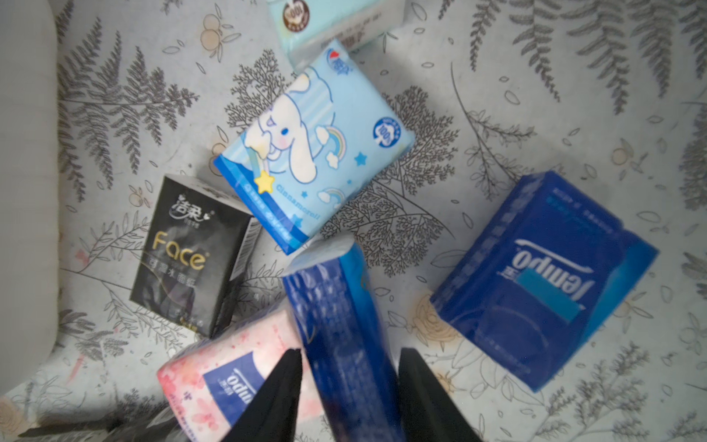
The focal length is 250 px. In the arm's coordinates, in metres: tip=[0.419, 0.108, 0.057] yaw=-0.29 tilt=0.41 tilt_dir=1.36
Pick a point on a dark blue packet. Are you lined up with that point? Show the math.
Dark blue packet: pixel (337, 305)
Where the gripper would land: (351, 362)
Gap right in the image ≈ -0.005 m
Gap up in the image ≈ 0.026 m
Image right, in the arm's axes = (cos(yaw), sin(yaw)) = (cos(-0.29), sin(-0.29)) = (0.958, -0.286)
Image up, in the arm's axes = (-sin(yaw), cos(yaw)) = (0.286, 0.958)
Move = gap right × image right + gap up × image up = -0.005 × (0.958, -0.286) + 0.026 × (0.286, 0.958) = (0.003, 0.026) m
Target = tip + move = (0.419, 0.108) + (0.003, 0.026) = (0.422, 0.134) m
Length of the move = √(0.003² + 0.026²) = 0.026 m
Lined up (within 0.02 m)? 0.026 ≥ 0.02, so no
